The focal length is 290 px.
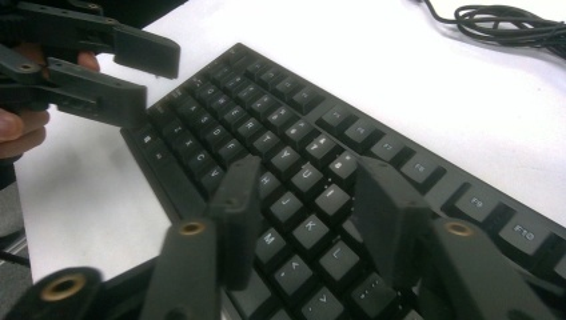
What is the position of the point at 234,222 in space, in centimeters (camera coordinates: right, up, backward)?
(-1.2, -1.5, -7.1)

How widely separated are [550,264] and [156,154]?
0.213 metres

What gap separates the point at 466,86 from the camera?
192 millimetres

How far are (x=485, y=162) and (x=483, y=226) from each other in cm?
5.5

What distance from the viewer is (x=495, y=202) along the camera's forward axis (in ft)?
0.405

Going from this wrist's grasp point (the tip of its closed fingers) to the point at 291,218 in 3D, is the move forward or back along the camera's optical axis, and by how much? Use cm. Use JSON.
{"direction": "forward", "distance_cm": 3.3}

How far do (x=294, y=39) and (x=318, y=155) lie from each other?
0.160m

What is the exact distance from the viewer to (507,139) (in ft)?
0.535

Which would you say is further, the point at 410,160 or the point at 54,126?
the point at 54,126

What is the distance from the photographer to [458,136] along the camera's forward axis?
0.565 feet

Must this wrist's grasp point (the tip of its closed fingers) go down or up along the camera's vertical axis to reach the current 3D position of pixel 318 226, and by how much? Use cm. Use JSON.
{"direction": "down", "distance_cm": 2.5}

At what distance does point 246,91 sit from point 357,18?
140mm

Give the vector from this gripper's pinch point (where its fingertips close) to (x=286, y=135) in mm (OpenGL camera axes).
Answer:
(-7, 22, -65)

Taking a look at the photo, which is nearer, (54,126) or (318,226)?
(318,226)

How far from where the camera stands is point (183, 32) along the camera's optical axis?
34.1 cm

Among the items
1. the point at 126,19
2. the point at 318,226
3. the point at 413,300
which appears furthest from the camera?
the point at 126,19

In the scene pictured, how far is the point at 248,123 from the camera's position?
7.52 inches

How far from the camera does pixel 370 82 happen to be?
217 millimetres

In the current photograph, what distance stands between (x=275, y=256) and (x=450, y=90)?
0.523ft

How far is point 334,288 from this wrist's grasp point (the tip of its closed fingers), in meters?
0.052

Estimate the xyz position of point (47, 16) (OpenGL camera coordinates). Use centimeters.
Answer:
(-13.6, 8.3, -16.7)

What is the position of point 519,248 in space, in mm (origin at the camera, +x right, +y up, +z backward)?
(92, -34, -111)

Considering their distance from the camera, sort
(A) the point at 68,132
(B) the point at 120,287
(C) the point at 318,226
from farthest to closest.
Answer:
(A) the point at 68,132, (C) the point at 318,226, (B) the point at 120,287

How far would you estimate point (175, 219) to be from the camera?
170 millimetres

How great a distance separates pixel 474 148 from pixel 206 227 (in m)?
0.162

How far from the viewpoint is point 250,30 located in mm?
305

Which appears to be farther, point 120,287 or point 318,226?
point 318,226
